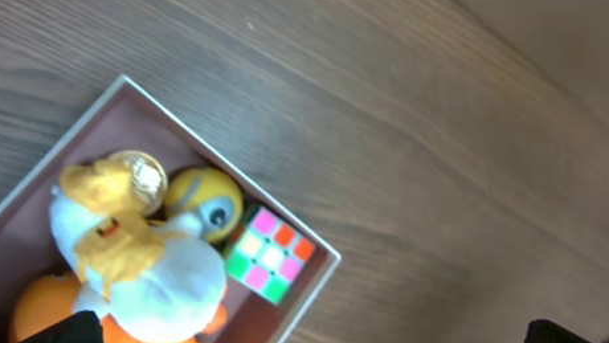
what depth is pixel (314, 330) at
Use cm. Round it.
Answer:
It's roughly 41 centimetres from the lens.
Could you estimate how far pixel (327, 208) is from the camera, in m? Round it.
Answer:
Estimated at 0.41 metres.
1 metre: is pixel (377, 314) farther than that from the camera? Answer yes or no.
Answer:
No.
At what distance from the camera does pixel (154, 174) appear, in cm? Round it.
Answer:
I'd say 32 centimetres.
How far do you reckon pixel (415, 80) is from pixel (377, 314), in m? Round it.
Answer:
Best guess: 0.24 metres.
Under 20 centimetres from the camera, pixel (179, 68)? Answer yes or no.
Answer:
No.
